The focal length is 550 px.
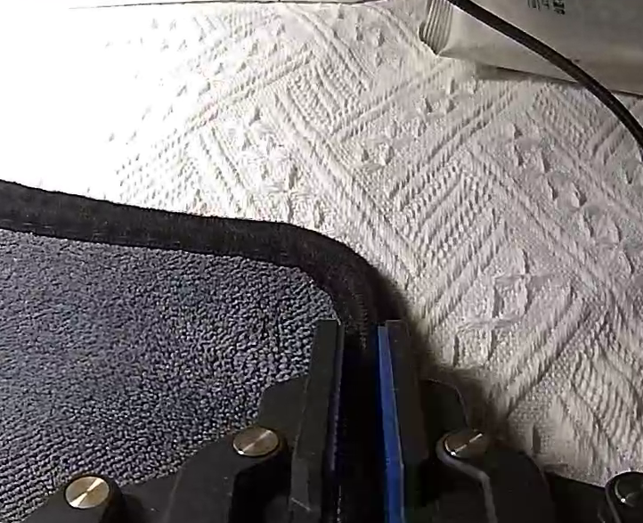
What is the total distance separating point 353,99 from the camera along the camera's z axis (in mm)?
196

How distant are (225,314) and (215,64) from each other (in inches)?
4.68

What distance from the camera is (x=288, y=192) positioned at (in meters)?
0.170

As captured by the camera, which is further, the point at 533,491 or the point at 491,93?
the point at 491,93

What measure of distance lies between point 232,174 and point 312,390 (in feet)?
0.322

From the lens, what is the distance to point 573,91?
197 mm

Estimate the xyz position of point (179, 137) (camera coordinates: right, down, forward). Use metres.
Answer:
(-0.051, -0.043, 0.186)

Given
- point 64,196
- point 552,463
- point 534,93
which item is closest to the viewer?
point 552,463

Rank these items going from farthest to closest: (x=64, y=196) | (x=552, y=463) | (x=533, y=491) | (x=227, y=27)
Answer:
(x=227, y=27) > (x=64, y=196) > (x=552, y=463) > (x=533, y=491)

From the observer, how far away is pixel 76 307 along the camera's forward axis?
5.40 inches

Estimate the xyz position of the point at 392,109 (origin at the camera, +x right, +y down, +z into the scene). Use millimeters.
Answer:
(25, -55, 193)

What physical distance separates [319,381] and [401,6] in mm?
195

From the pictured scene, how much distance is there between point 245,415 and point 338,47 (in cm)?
15.5

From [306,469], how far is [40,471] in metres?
0.074

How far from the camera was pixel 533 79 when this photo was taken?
0.660ft

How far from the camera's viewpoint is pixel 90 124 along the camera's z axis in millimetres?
191

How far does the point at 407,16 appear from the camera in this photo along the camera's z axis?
228 millimetres

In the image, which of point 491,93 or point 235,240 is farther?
point 491,93

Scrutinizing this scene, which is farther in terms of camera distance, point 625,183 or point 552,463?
point 625,183

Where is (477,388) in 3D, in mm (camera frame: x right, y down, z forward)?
(39, 33, 132)

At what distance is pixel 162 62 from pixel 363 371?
0.157m

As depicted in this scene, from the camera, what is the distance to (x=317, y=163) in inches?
6.96

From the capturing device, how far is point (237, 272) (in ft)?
0.470
